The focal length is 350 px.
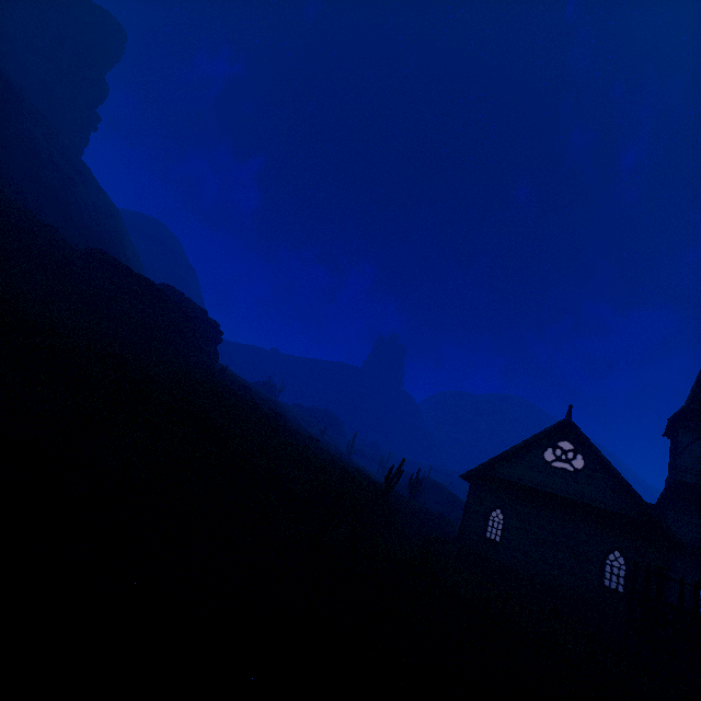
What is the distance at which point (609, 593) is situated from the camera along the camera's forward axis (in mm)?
17688

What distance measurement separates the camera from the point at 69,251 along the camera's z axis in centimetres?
3036

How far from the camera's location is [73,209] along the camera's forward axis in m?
44.5

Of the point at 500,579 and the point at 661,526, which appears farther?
the point at 500,579

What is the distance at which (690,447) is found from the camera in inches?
920

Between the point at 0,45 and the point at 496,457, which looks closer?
the point at 496,457

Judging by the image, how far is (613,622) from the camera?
56.9 ft

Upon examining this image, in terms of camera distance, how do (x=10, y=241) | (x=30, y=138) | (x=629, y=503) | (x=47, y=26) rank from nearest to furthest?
(x=629, y=503) < (x=10, y=241) < (x=30, y=138) < (x=47, y=26)

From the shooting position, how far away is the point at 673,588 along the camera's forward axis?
20.7 m

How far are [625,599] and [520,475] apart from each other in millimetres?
7174

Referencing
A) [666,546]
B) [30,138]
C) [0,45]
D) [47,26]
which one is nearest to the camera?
[666,546]

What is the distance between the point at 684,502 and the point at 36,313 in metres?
38.4

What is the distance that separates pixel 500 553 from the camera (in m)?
21.1

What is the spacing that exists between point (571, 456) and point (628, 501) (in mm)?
8779

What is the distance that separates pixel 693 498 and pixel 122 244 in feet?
230

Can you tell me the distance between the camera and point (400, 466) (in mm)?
22672

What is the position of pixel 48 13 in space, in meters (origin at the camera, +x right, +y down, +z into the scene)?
(-44.04, -49.16, 51.16)

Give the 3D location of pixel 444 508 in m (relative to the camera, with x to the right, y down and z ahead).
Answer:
(12.98, 21.93, 48.56)

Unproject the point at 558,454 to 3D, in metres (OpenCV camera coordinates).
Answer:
(15.27, 7.61, 25.78)

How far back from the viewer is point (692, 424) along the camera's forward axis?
23.7 metres

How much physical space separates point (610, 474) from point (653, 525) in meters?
2.81

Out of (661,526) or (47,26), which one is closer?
(661,526)

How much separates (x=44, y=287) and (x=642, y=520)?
122 ft
